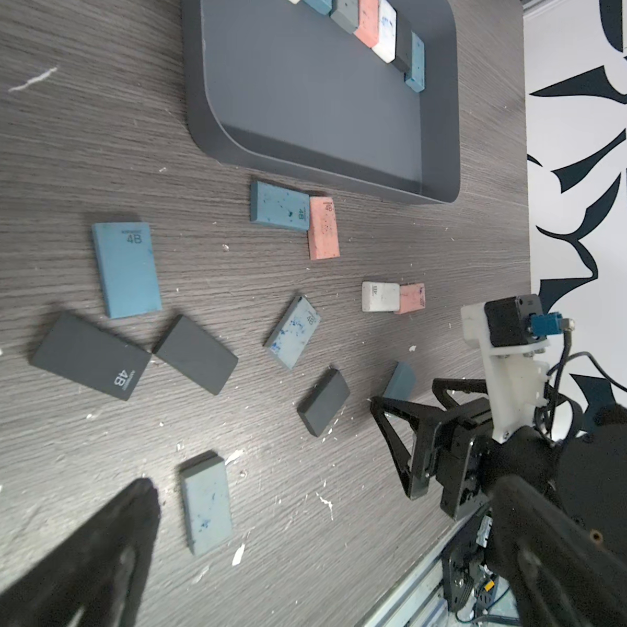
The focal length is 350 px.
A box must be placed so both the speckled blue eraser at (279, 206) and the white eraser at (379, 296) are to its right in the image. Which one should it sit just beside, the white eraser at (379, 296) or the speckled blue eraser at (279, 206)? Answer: The speckled blue eraser
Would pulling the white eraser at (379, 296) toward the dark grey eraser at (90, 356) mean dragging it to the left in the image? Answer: Yes
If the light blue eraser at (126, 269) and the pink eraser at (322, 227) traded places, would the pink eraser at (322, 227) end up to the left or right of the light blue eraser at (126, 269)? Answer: Left
